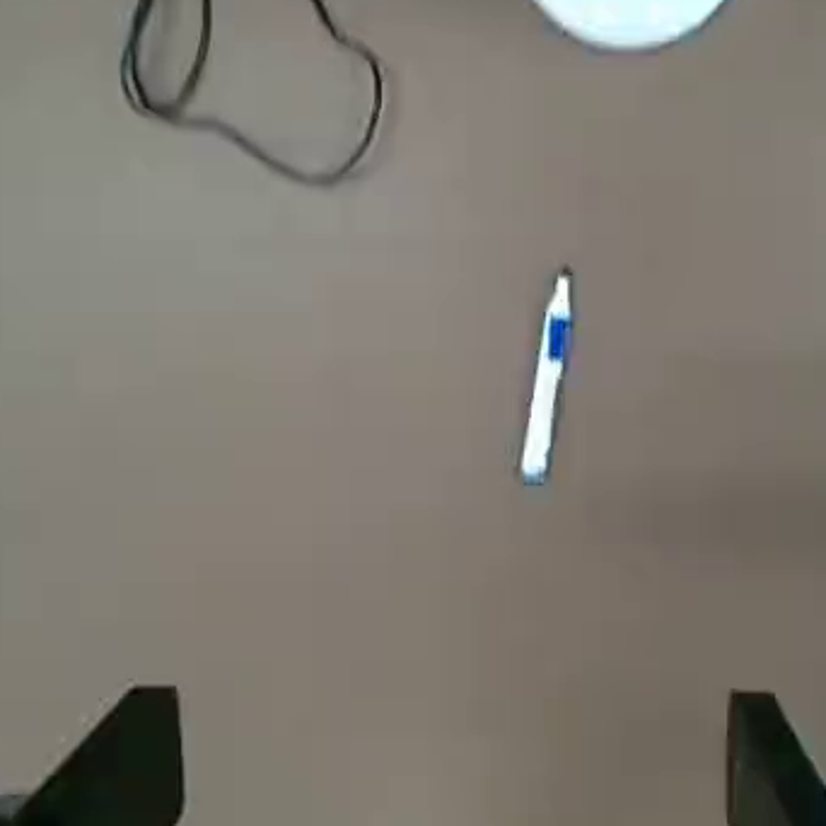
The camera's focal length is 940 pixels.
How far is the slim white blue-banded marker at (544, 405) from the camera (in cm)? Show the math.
Physical size ≈ 13.6 cm
Opposite edges: (531, 484), (567, 270)
Apparent size = √((567 - 531)² + (484 - 270)²) = 217 px
Depth = focal length × physical size / apparent size = 940 × 13.6 / 217 = 58.9 cm
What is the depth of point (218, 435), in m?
0.605
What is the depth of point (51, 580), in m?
0.621
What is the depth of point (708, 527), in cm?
60.0
